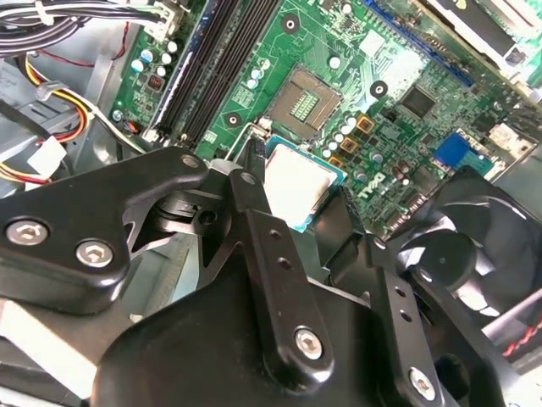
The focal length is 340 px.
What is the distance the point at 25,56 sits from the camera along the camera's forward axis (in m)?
0.19

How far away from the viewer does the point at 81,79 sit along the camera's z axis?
0.24 m

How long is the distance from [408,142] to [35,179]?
260 millimetres

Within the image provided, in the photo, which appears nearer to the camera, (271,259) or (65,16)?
(271,259)

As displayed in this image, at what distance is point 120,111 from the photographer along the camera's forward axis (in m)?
0.24

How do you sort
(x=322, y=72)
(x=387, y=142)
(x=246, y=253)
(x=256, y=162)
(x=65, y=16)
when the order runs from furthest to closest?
(x=387, y=142), (x=322, y=72), (x=65, y=16), (x=256, y=162), (x=246, y=253)

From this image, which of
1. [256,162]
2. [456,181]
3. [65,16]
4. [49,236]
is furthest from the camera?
[456,181]

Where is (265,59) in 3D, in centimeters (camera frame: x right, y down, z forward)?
(-0.3, -9.6, 22.6)

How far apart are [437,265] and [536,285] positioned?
53 millimetres

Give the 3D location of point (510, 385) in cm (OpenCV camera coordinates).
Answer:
(6.1, 4.7, 8.5)

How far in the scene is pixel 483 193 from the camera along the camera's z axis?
0.630 ft

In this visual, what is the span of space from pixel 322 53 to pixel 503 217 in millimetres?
147

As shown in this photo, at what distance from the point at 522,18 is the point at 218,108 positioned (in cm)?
20.1

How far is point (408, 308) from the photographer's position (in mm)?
88

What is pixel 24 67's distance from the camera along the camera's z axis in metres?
0.20

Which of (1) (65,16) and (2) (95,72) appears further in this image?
(2) (95,72)

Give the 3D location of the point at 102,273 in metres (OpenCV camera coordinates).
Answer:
(-0.031, 0.013, 0.061)

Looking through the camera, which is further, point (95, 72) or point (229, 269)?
point (95, 72)

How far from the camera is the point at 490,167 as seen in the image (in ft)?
0.75

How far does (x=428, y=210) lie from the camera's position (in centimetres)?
22.2

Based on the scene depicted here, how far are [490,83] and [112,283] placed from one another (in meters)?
0.21

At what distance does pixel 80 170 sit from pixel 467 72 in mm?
294

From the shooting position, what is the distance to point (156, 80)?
0.23 meters
